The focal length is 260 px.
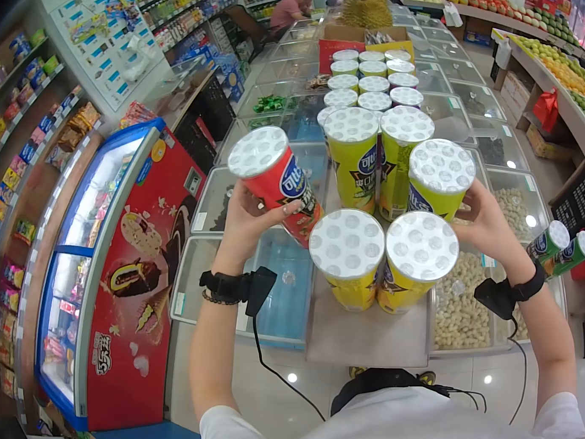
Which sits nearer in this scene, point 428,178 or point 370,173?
point 428,178

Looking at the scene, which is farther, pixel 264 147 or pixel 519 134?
pixel 519 134

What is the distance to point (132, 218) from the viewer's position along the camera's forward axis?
4.033 ft

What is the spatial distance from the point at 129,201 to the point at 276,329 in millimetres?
1065

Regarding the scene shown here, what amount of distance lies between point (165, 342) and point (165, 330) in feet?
0.24

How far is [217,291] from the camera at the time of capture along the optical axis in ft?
1.06

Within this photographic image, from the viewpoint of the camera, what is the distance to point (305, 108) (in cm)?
105.1

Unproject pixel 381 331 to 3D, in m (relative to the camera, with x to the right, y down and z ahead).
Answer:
(0.141, 0.179, 0.373)

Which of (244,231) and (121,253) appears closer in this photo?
(244,231)

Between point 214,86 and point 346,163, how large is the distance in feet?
6.86

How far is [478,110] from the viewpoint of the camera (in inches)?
38.12

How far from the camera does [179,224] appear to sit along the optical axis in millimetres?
1620

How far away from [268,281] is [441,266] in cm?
23.1

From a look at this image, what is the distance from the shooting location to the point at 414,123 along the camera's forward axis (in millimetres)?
294

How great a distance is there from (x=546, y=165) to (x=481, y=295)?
7.806ft

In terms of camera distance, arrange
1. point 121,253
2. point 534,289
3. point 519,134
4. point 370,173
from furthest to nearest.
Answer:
1. point 519,134
2. point 121,253
3. point 370,173
4. point 534,289

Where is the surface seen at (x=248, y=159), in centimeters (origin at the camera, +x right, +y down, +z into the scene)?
(-4.8, -6.5, 27.4)

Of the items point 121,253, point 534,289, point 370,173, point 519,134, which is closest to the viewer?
point 534,289

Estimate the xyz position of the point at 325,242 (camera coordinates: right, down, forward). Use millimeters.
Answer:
(32, 22, 246)

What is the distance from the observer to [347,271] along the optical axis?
0.22 metres

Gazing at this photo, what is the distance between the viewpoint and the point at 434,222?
0.23 meters

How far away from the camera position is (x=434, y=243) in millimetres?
215

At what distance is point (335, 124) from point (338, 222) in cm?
14.6
